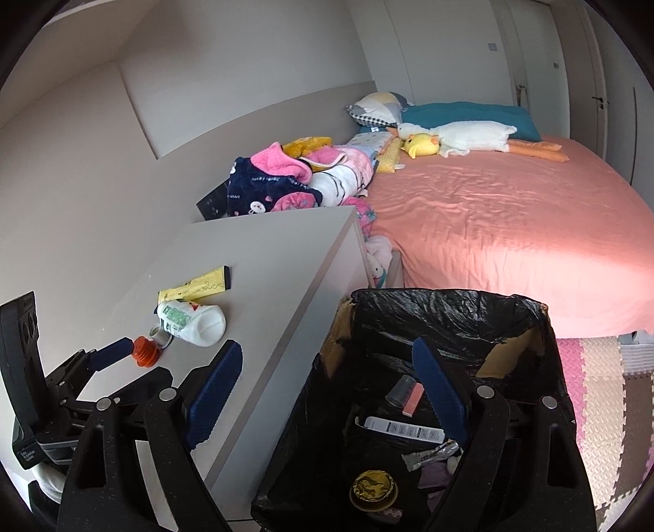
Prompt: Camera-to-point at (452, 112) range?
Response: approximately 126.8 centimetres

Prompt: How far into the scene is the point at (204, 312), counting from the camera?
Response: approximately 25.6 centimetres

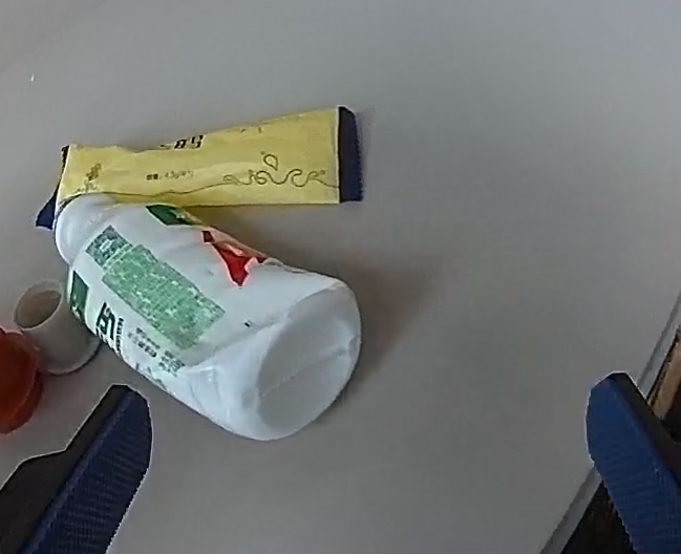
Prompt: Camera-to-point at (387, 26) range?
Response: approximately 32.9 centimetres

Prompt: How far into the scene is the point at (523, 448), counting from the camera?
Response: approximately 17.3 centimetres

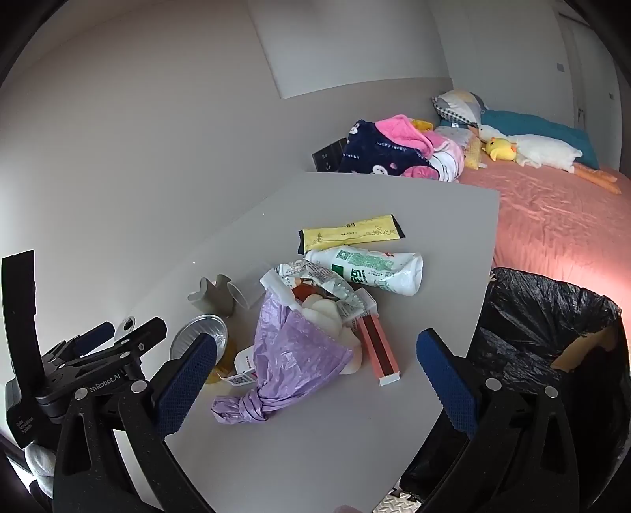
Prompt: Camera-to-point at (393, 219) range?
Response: approximately 34.1 centimetres

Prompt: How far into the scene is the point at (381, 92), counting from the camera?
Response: approximately 82.1 centimetres

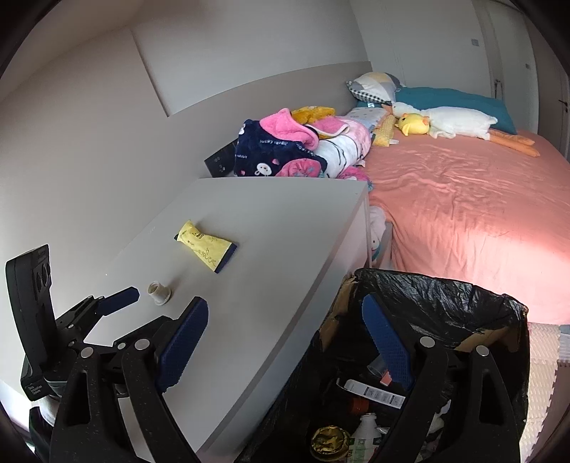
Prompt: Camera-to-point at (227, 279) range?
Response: approximately 27.5 centimetres

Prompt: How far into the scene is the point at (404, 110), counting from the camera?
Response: approximately 110.5 centimetres

